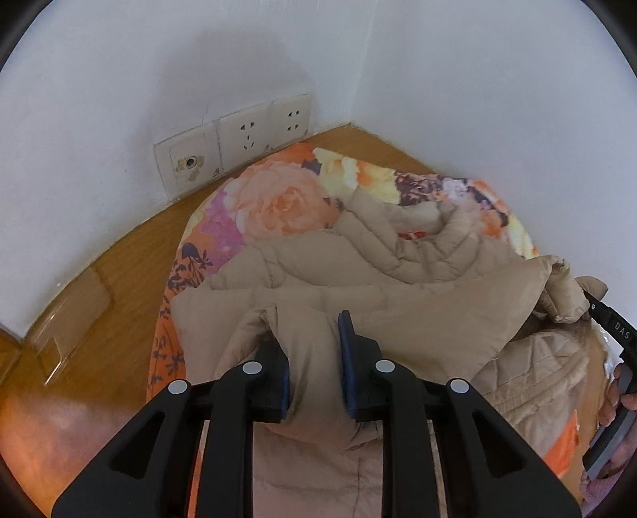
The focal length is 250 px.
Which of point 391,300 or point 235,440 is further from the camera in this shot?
point 391,300

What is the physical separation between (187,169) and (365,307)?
26.3 cm

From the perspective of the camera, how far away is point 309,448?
12.8cm

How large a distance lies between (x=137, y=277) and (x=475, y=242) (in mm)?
406

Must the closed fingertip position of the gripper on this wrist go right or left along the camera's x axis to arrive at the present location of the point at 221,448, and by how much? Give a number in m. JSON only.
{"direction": "left", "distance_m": 0.022}

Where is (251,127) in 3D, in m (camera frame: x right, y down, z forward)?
(-0.087, -0.188, 0.292)

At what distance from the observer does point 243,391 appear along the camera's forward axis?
63mm

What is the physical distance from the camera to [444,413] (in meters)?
0.06

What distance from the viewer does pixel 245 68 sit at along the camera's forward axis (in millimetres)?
220

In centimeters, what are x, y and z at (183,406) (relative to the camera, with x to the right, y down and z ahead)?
(-3.8, 4.1, 5.5)

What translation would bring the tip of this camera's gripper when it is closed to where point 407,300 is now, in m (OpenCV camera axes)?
(0.069, -0.008, 0.043)

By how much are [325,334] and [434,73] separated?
1.424ft

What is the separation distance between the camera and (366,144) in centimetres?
42.7

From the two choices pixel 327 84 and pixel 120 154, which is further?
pixel 327 84

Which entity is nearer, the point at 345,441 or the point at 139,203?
the point at 345,441

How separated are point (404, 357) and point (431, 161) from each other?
1.332 feet

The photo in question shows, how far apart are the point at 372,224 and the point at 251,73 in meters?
0.24

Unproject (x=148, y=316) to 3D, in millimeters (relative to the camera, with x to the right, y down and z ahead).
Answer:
(-186, 59, 224)

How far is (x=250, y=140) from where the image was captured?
30.7 cm

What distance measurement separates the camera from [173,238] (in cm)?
27.8

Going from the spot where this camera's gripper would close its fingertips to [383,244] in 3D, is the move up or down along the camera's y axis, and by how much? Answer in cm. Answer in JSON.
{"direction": "up", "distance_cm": 5.2}

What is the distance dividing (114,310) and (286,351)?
26.3cm

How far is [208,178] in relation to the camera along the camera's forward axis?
29.5cm

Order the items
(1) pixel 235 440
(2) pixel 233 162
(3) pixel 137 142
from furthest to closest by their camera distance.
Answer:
(2) pixel 233 162
(3) pixel 137 142
(1) pixel 235 440

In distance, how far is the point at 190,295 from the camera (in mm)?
159

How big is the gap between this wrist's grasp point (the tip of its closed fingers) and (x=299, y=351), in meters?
0.04

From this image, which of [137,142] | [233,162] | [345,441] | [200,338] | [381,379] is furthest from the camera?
[233,162]
